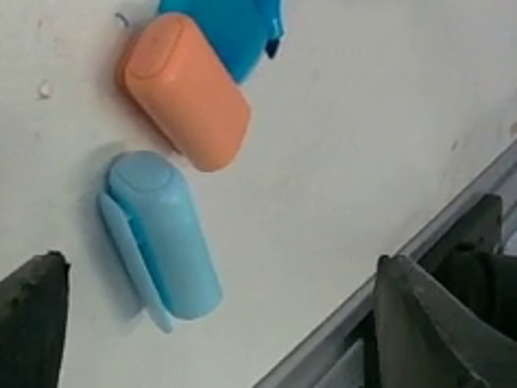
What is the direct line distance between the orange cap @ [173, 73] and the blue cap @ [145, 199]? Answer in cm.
3.0

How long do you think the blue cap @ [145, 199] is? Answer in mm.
44

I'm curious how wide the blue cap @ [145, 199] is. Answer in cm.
2.0

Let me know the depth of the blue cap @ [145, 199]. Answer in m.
0.195

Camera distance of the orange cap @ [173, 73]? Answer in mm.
196

